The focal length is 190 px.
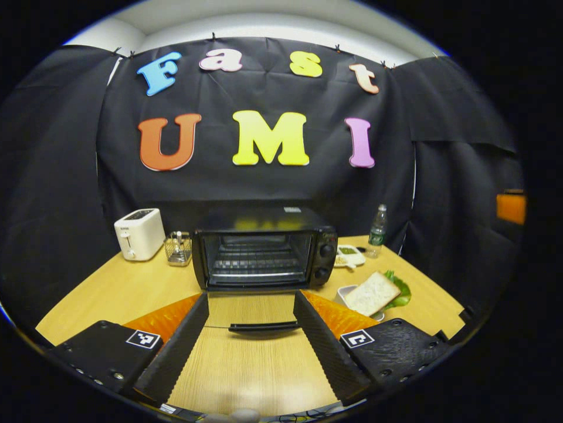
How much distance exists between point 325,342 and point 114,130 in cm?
109.0

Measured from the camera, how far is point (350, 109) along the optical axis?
819 mm

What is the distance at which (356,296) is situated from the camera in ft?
1.139

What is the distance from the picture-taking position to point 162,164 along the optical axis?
677mm

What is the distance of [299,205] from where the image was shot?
841 millimetres

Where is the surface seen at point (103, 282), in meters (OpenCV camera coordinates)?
(-0.512, 0.241, 0.318)

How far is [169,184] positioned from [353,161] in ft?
2.867

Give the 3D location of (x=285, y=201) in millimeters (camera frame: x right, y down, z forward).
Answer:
(17, -48, 819)

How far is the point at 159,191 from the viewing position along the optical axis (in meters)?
0.690

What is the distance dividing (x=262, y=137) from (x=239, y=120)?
0.140 meters

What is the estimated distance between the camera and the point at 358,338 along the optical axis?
0.065m

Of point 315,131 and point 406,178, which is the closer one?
point 315,131

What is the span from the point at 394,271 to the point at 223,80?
116.2cm

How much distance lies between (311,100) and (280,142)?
32.8 cm

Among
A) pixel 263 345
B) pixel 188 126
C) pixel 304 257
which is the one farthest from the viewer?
pixel 188 126

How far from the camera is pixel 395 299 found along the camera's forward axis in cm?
28.3

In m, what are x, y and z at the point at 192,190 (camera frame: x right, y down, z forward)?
(-0.374, -0.103, 0.725)

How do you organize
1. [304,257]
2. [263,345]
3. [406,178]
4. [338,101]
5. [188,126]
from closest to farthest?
[263,345]
[304,257]
[188,126]
[338,101]
[406,178]

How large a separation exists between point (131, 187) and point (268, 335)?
860mm

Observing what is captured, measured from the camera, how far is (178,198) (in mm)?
715

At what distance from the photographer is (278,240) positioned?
0.648 metres

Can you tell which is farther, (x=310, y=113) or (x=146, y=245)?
(x=310, y=113)

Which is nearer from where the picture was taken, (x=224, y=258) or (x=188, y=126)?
(x=224, y=258)
